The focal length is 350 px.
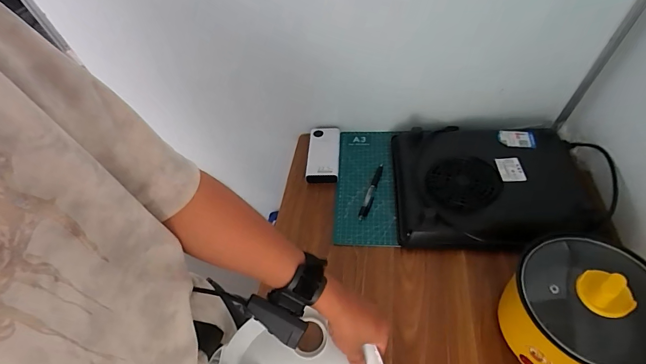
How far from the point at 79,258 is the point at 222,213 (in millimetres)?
125

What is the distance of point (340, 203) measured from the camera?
69.7 centimetres

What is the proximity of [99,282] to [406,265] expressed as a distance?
466mm

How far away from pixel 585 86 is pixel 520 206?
286 mm

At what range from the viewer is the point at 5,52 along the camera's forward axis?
21.2 cm

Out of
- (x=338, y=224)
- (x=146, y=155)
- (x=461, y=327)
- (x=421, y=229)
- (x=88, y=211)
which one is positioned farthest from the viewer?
(x=338, y=224)

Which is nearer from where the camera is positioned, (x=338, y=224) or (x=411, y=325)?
(x=411, y=325)

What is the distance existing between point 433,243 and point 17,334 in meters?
0.56

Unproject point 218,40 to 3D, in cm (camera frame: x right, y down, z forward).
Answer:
(-22.9, -30.8, 76.1)

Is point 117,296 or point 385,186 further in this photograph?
point 385,186

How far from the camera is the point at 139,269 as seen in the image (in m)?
0.29

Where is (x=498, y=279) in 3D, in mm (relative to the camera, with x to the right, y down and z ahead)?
(285, 159, 568)

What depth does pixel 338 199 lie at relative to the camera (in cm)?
70.9

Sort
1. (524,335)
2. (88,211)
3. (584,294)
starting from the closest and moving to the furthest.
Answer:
(88,211) < (584,294) < (524,335)

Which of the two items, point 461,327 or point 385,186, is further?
point 385,186

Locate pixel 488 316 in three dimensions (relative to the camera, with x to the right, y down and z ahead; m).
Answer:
(0.256, 0.209, 0.543)

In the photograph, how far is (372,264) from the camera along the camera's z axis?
0.61 metres

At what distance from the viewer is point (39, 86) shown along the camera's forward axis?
22.7 cm

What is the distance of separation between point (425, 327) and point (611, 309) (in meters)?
0.23

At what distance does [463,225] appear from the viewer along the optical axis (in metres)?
0.60

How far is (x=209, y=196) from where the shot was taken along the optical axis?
33.7cm

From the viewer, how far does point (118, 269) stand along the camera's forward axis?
0.897ft
